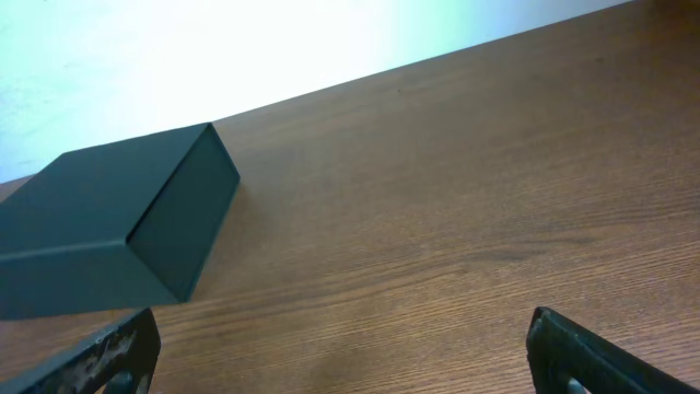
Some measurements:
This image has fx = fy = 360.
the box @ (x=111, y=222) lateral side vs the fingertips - left
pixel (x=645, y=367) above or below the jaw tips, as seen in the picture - below
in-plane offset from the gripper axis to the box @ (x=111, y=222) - left 19 centimeters, down 6 centimeters
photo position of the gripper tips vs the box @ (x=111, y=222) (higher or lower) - lower
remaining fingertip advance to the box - 17 centimeters
